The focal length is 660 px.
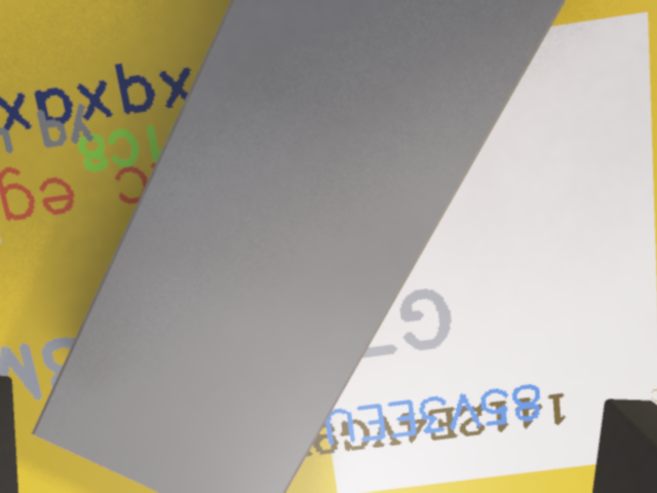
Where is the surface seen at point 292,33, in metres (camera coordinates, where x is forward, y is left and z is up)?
(0.116, 0.006, 0.038)

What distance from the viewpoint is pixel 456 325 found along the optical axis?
15.9 centimetres

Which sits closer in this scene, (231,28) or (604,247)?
(231,28)

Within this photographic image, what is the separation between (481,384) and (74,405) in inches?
3.69

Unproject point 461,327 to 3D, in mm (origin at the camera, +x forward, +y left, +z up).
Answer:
(159, -32, -19)

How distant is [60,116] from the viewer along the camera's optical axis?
0.15m

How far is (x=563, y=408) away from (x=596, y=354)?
16mm

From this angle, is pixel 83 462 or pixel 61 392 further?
pixel 83 462

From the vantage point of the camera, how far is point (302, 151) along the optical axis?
4.76 inches

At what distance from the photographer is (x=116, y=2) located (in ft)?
0.47

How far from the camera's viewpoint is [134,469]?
0.14 meters

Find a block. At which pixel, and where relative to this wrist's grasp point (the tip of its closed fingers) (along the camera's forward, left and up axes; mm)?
(281, 231), offset (15, 5, 37)

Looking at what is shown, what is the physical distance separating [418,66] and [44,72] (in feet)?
0.28

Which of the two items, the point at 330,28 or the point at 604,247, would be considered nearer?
the point at 330,28

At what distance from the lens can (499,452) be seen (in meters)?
0.17

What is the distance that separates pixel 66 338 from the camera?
6.26 inches

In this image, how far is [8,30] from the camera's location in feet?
0.47

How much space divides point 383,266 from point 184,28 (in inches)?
2.70
